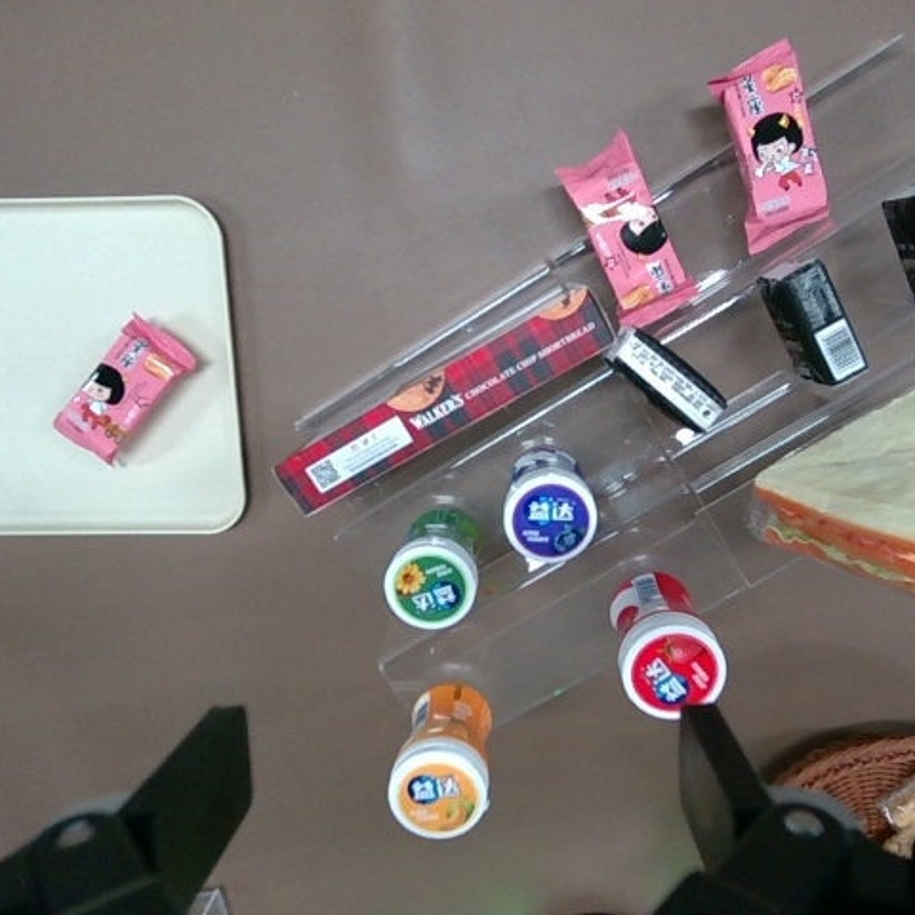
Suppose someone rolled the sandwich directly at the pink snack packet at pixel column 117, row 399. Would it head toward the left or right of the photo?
left
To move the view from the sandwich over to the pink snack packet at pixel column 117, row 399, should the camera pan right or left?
left
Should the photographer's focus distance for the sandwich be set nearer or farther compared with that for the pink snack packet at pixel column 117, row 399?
nearer
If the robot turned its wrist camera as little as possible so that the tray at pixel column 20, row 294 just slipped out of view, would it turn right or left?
right
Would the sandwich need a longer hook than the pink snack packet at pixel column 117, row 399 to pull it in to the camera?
no
